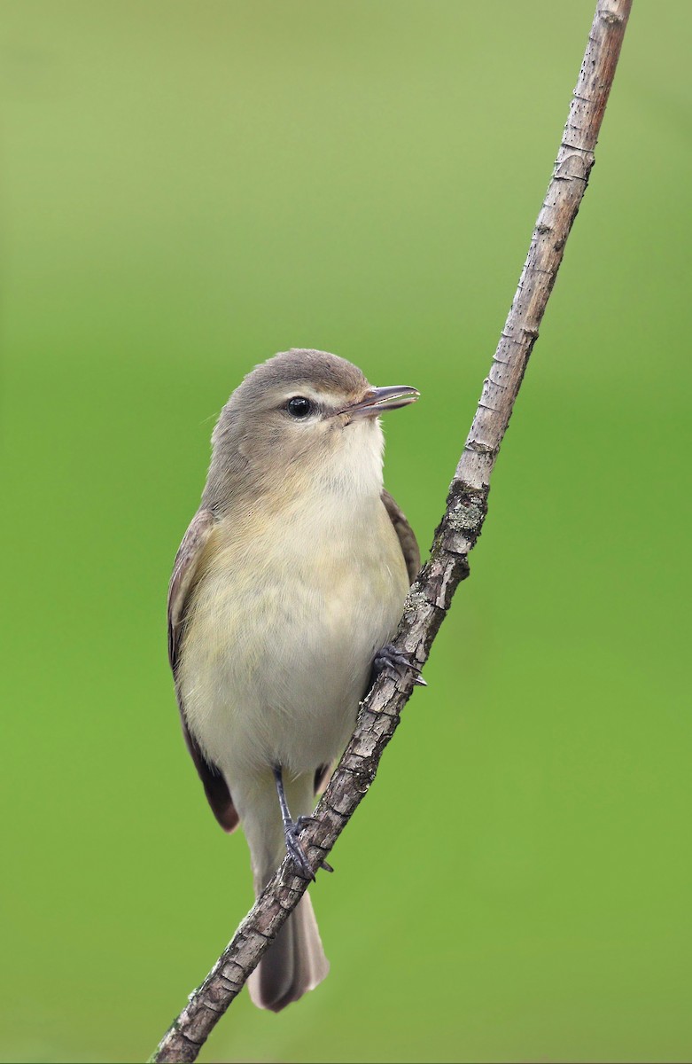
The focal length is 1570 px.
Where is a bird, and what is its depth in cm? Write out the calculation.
Pixel: (285, 614)
Opposite edges: (259, 1002), (312, 353)
Span in the image = sqrt((312 - 259)^2 + (1002 - 353)^2) = 651 px
Actual span ≈ 11.0 cm
Distance = focal length * actual span / span in the image = 1570 * 11.0 / 651 = 26.5 cm
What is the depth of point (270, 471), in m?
0.265
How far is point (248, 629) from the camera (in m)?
0.261
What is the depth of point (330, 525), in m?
0.257
